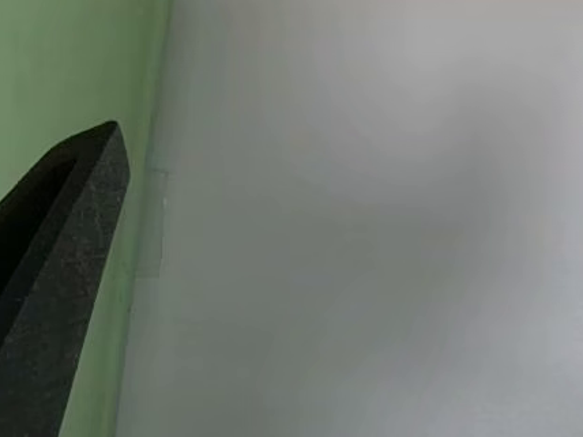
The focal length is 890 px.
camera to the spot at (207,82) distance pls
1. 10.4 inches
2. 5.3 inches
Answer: 1.
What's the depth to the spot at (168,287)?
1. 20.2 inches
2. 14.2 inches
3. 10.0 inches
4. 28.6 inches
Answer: 3.
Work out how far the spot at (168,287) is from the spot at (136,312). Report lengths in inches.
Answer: 0.4 inches
